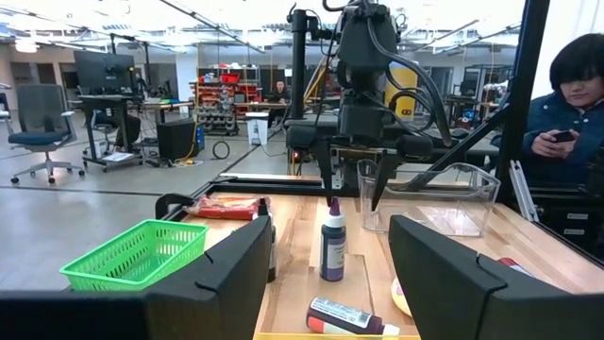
the purple-capped bottle seen at (334, 227) span across	1.3 inches
longest side of the purple-capped bottle seen at (334, 227)	4.4 inches
nearer item, the purple-capped bottle seen at (334, 227) vs the small food-colouring bottle seen at (332, 317)	the small food-colouring bottle
